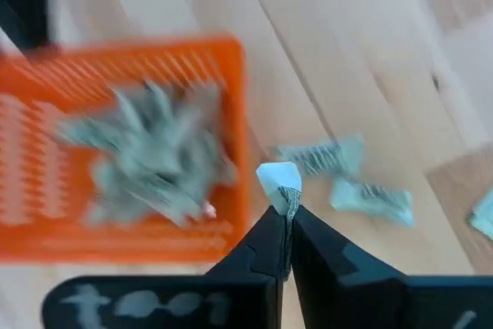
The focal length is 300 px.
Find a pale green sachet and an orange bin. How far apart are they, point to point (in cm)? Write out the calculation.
Pale green sachet: pixel (374, 200), depth ≈ 18.4 cm
Orange bin: pixel (34, 186), depth ≈ 18.9 cm
Difference across the image ≈ 21.7 cm
Depth difference = 18.9 - 18.4 = 0.5 cm
Total distance = √(difference across the image² + depth difference²) = √(21.7² + 0.5²) = 21.7 cm
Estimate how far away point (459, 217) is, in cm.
19.0
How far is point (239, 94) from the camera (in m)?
0.145
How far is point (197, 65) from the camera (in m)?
0.167
